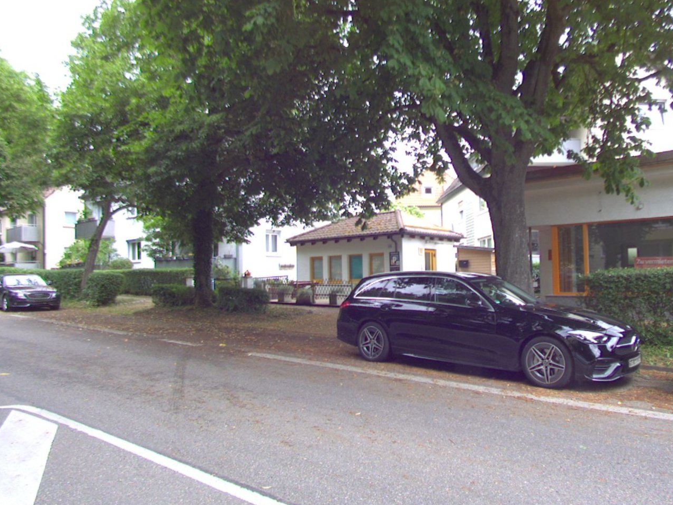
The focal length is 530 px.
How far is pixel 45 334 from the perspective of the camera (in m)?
13.2

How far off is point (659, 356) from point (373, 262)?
581 inches

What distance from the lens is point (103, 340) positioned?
1167 cm

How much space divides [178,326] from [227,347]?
5230 mm

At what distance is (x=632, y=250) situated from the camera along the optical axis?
743 inches

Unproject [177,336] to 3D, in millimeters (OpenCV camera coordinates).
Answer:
(-3579, 1854, 12238)

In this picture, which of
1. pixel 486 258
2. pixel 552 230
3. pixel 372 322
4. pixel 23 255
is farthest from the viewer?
pixel 23 255

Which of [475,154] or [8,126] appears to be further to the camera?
[8,126]

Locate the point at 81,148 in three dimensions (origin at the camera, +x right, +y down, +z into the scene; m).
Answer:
(-6.81, -2.71, 14.70)

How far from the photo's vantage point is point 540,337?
21.5ft

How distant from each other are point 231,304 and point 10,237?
38.7m

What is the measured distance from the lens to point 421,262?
21810mm

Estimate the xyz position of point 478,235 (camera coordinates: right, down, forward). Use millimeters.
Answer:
(8412, -986, 30619)

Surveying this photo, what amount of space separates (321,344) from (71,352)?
4560 millimetres

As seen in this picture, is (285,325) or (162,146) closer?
(162,146)

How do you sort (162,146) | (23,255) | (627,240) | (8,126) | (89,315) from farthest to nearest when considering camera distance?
(23,255), (89,315), (627,240), (8,126), (162,146)

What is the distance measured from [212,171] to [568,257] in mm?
10692

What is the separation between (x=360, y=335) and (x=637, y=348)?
401 cm

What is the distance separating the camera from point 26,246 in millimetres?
46954

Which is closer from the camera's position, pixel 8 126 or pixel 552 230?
pixel 552 230

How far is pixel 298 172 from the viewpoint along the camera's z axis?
18.0 m

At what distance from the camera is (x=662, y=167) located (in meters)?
12.3

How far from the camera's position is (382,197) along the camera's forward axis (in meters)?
16.4
